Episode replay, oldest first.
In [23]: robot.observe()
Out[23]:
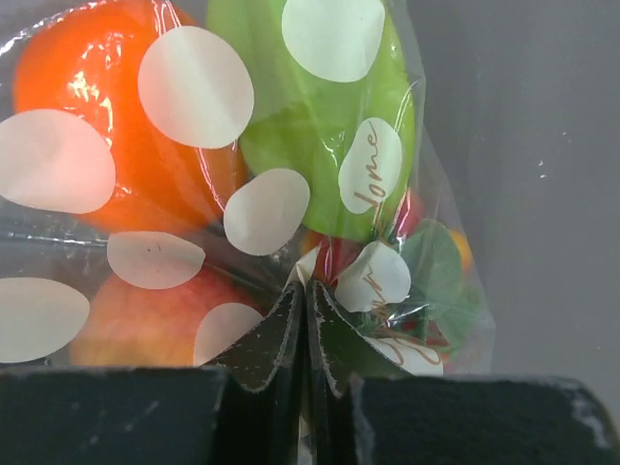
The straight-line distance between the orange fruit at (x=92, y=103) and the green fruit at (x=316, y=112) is 6 centimetres.
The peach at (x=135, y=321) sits 13 centimetres from the camera.
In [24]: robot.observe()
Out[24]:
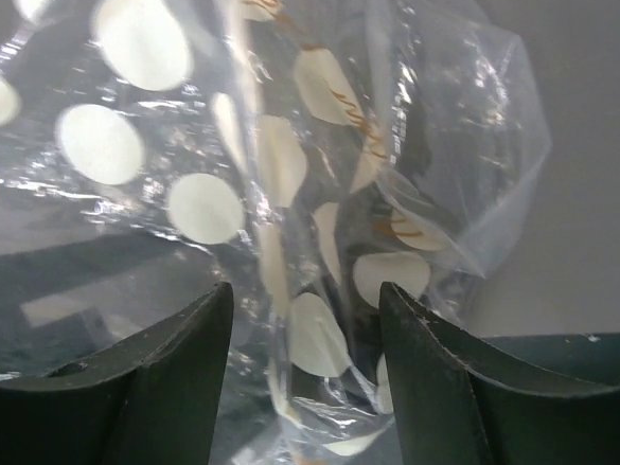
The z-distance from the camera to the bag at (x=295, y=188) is 15 centimetres.
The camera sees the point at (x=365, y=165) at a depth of 14 centimetres.
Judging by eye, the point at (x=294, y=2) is 14 centimetres from the camera.
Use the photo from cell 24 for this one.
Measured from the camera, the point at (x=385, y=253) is 15 centimetres away.
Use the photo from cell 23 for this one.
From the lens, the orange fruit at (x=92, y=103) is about 11 centimetres away.
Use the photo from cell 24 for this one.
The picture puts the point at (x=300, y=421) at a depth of 16 centimetres.
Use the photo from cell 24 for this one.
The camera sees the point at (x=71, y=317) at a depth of 17 centimetres.
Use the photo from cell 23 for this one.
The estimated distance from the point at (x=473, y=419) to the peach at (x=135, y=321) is 12 centimetres.
